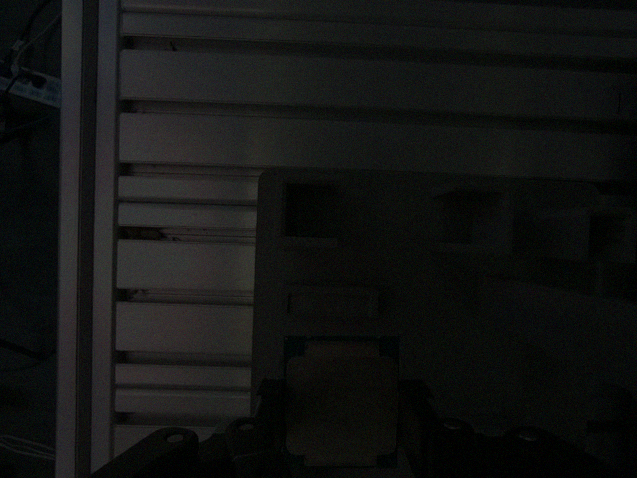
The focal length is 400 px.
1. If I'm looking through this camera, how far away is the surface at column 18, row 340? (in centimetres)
around 106.6cm
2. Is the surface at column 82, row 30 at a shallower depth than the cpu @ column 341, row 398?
no
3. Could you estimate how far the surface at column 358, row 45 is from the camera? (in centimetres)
around 24.7cm
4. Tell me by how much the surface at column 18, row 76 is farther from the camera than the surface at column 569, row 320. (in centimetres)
around 82.9cm
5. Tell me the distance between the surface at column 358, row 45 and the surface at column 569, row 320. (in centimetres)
around 19.6cm
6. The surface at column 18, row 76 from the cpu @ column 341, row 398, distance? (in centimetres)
around 124.2cm
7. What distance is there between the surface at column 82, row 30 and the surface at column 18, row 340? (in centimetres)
around 113.7cm
